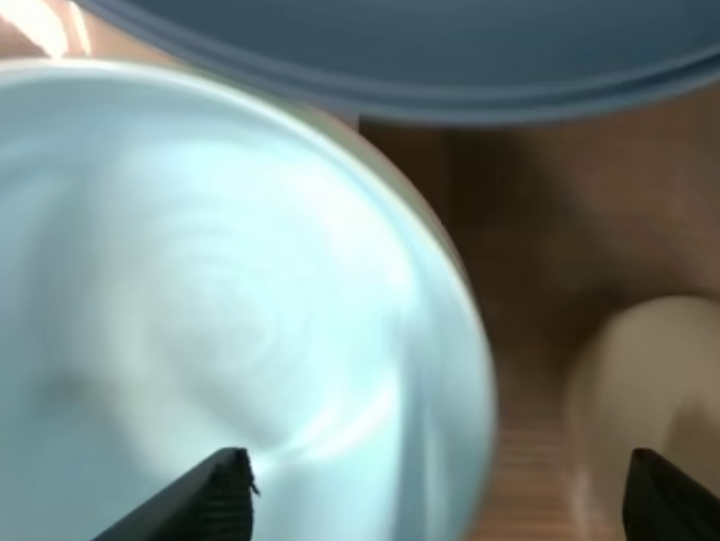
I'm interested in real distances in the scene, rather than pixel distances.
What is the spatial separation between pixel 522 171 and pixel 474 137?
0.052ft

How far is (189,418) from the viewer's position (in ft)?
0.565

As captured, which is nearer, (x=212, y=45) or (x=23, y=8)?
(x=212, y=45)

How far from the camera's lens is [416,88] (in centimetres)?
8.8

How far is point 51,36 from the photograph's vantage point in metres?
0.150

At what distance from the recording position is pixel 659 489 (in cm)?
7.7

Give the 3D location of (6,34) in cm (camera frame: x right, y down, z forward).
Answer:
(-8.1, -5.5, 15.1)

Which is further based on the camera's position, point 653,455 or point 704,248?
point 704,248

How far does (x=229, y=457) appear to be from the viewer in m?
0.092

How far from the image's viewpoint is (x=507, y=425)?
7.36 inches

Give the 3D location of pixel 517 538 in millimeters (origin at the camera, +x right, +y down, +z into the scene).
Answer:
(54, 92, 204)

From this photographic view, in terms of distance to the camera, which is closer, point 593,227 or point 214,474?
point 214,474

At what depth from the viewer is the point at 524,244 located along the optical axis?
0.536ft

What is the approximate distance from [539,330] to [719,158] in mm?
68

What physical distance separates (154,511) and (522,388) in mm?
129

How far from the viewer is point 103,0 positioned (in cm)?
9.0

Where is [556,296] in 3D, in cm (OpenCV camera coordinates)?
(5.6, 0.8, 16.9)

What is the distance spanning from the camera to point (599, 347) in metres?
0.167

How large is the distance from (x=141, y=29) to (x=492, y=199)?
0.097 meters

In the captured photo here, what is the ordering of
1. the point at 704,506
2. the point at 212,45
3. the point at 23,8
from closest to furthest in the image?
the point at 704,506 < the point at 212,45 < the point at 23,8

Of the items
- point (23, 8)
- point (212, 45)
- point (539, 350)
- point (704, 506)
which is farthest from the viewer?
point (539, 350)

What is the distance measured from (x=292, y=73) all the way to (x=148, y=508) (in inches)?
2.35

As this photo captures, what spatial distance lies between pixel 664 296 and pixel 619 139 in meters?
0.050
